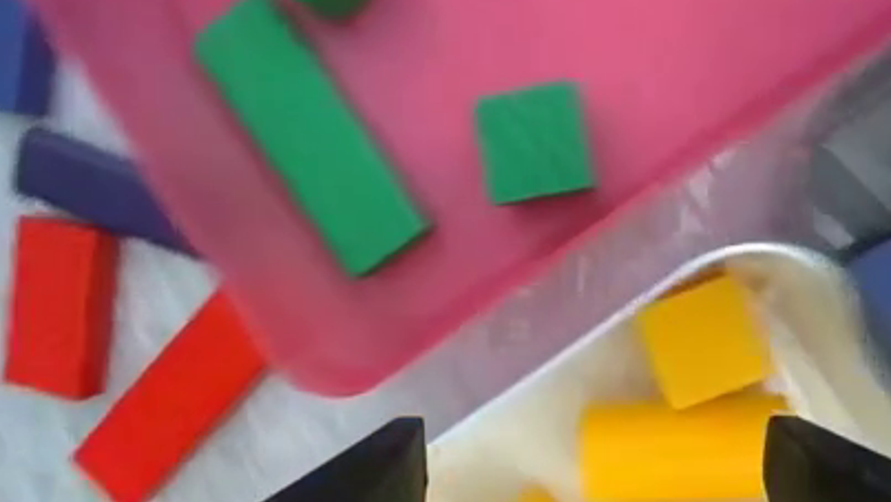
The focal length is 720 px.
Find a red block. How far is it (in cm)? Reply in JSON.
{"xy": [67, 253], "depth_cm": 24.2}
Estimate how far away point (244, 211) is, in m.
0.212
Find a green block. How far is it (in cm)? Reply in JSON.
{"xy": [257, 60], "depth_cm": 22.2}
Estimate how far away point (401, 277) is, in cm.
24.0
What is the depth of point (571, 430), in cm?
23.8
